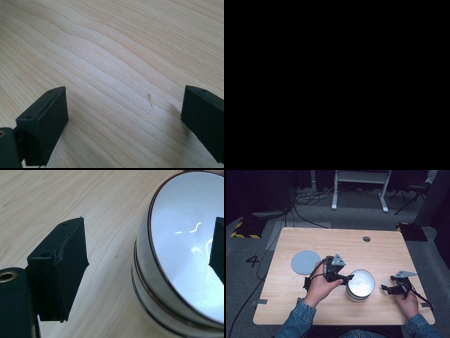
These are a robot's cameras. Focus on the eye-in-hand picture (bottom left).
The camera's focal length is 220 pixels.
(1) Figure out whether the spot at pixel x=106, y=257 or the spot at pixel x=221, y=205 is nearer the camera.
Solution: spot at pixel x=221, y=205
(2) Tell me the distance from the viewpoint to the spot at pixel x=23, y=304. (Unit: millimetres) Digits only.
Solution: 64
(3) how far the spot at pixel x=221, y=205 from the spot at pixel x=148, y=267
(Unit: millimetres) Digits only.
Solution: 100
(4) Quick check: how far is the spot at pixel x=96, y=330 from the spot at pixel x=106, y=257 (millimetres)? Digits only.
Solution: 88
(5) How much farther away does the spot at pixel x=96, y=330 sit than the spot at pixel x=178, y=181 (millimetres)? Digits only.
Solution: 60
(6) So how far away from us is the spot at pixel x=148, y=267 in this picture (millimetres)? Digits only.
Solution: 161
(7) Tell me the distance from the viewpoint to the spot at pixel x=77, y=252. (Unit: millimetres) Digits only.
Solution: 97
